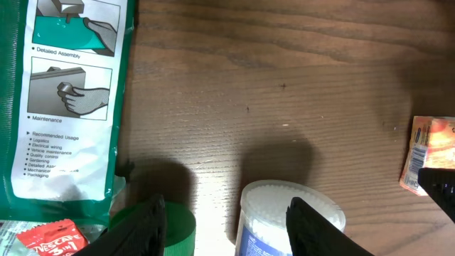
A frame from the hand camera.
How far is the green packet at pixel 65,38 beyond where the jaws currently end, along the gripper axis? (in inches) Only counting the approach direction, the green packet at pixel 65,38 is forward of the fingertip plane by 3.9 inches.
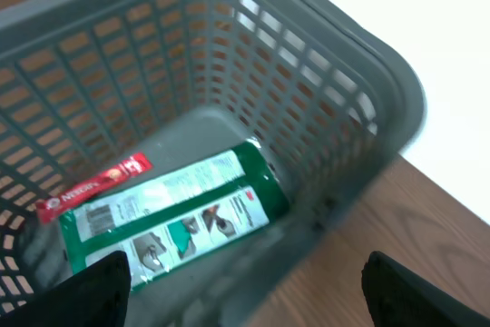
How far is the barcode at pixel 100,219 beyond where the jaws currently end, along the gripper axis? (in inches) Only counting the approach direction, the barcode at pixel 100,219 is forward of the fingertip plane by 10.1 inches.
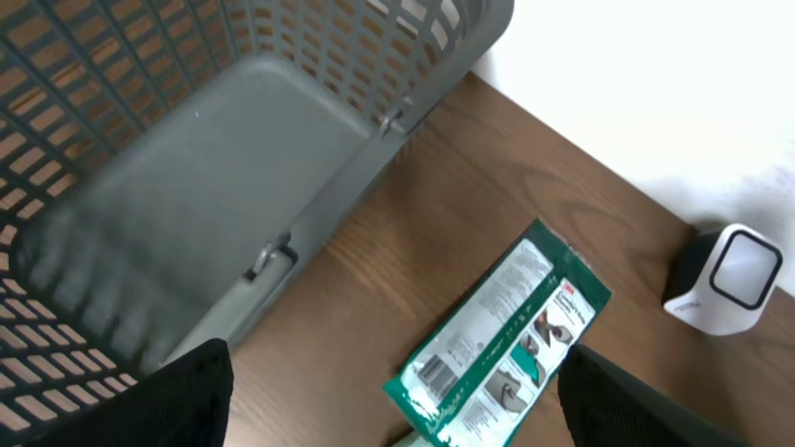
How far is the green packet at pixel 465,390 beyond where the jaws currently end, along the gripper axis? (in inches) Only counting the approach direction, the green packet at pixel 465,390 is forward of the fingertip plane by 9.1 inches.
